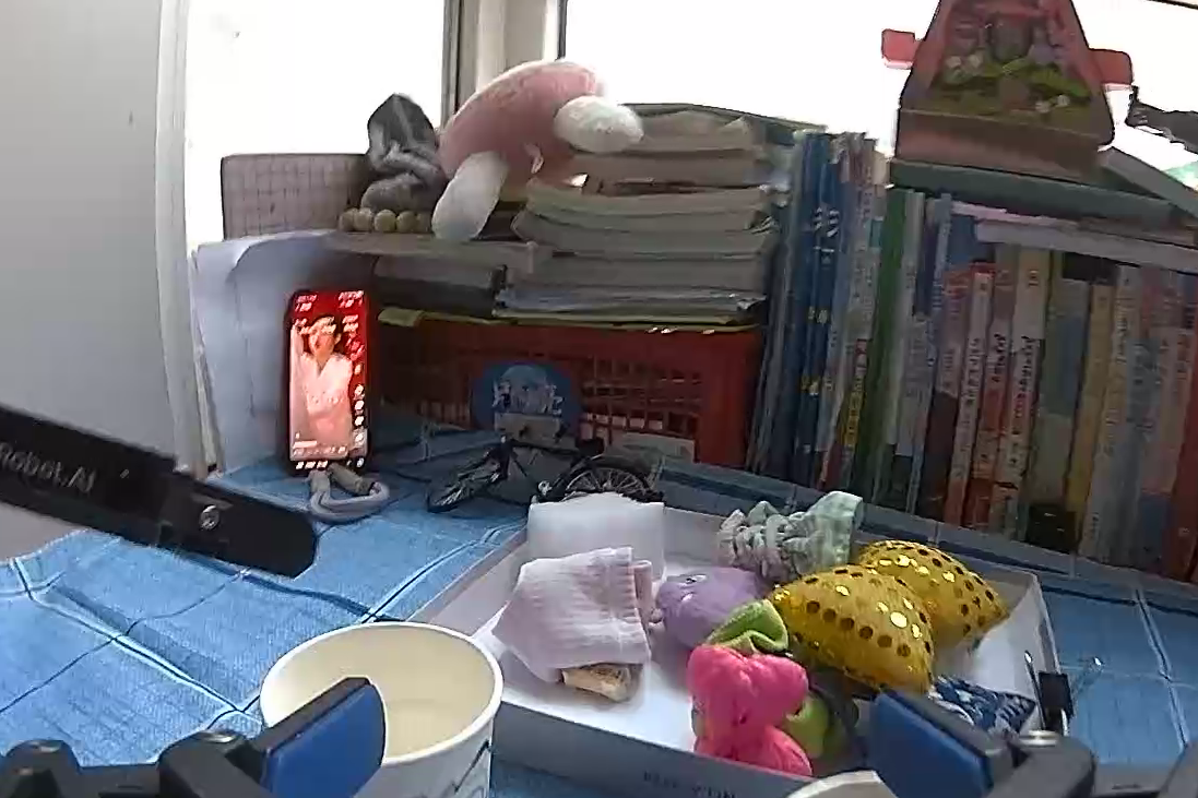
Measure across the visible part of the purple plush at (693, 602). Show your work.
Physical span ≈ 5.1 cm
Edges: (663, 627), (737, 569)
Apparent span = √((737 − 663)² + (627 − 569)²) = 94 px
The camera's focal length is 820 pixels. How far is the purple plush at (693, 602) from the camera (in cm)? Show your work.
Distance = focal length × physical span / apparent span = 820 × 5.1 / 94 = 44.5 cm
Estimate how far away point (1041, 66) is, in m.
0.533
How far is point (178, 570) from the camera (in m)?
0.475
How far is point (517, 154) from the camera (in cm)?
61.7
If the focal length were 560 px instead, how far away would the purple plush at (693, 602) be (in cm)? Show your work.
Distance = focal length × physical span / apparent span = 560 × 5.1 / 94 = 30.4 cm
